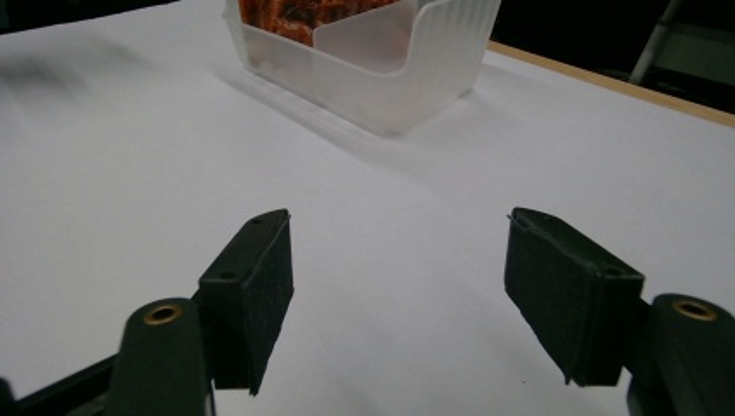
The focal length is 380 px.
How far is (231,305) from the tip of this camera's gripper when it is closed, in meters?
0.057

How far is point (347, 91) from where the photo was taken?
0.943 feet

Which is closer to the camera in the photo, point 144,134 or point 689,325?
point 689,325

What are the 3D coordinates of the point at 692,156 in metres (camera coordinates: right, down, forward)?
(0.236, -0.037, 0.270)

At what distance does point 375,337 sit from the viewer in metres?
0.173

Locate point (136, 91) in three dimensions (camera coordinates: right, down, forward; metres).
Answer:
(-0.217, -0.110, 0.352)

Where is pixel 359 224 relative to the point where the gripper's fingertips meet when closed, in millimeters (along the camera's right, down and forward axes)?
(-13, 3, 113)

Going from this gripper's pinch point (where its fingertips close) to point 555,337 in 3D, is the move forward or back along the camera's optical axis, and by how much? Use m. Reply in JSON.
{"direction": "back", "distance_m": 0.033}

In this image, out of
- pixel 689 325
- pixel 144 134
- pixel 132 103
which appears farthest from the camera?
pixel 132 103

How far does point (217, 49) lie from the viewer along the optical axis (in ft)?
1.388

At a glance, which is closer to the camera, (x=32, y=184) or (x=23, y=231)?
(x=23, y=231)

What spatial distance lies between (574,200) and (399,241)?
118 millimetres

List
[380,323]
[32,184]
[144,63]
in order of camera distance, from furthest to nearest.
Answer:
[144,63] → [32,184] → [380,323]

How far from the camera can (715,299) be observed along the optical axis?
0.610 ft

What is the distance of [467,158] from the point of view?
0.272 meters

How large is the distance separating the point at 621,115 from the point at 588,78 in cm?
11.2

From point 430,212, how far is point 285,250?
0.502 ft

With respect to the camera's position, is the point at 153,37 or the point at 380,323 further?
the point at 153,37

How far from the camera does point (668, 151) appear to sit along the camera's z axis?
0.275 m

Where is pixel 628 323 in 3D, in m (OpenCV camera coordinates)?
(0.048, 0.021, 0.068)

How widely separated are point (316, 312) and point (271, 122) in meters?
0.184

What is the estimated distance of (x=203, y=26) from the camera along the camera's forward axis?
478 millimetres

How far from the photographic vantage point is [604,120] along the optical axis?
0.307 meters

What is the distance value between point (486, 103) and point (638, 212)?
0.151 m

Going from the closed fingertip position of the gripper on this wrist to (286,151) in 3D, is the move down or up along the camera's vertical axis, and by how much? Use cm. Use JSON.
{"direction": "up", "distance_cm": 4.8}

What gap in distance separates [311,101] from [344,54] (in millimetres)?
49

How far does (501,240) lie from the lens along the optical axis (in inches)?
8.49
